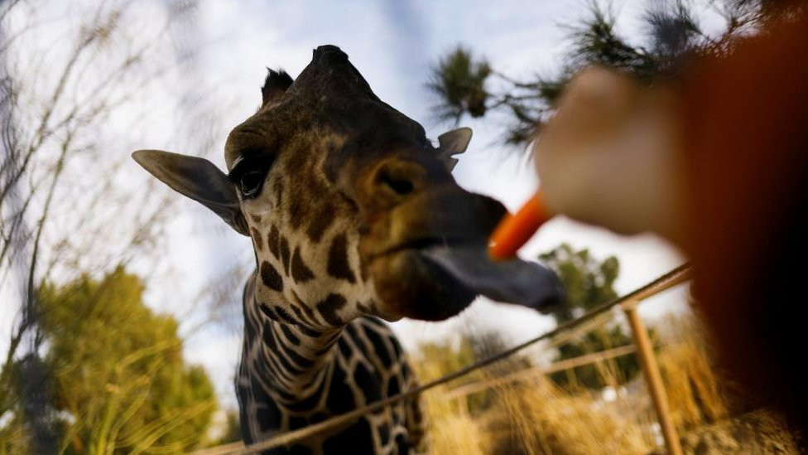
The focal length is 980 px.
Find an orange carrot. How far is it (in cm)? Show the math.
Pixel: (517, 229)
Opposite edges: (491, 258), (543, 201)
Size in pixels = √((543 - 491)² + (258 - 201)²) = 77 px
Real size ≈ 7.0 cm
Distance from the camera = focal length × real size / size in pixels = 980 × 7.0 / 77 = 89.1 cm
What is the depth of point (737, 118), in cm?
81.4
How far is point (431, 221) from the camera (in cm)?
106.3
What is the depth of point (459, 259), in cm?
103.9
